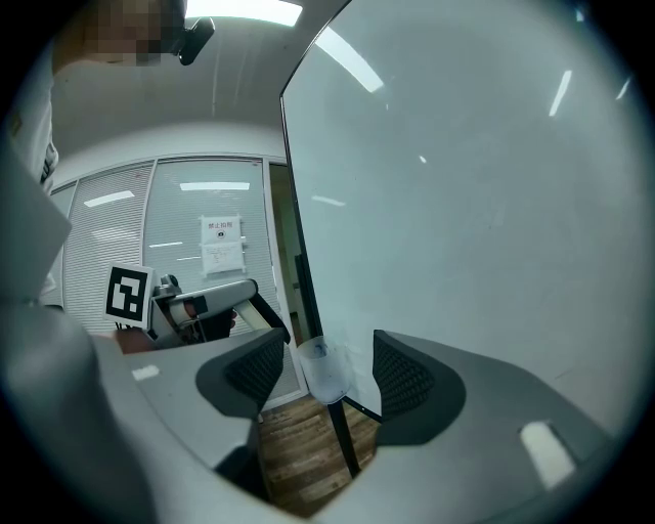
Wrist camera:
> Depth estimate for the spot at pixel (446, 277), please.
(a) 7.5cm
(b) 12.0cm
b
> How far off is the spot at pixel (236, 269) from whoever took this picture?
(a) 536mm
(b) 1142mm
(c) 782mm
b
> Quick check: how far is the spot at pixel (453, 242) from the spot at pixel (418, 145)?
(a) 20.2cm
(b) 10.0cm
b
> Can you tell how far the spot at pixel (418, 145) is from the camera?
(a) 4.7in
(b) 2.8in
a
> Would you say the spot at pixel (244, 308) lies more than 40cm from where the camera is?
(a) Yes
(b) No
b
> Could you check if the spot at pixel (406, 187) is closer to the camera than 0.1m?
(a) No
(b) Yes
a
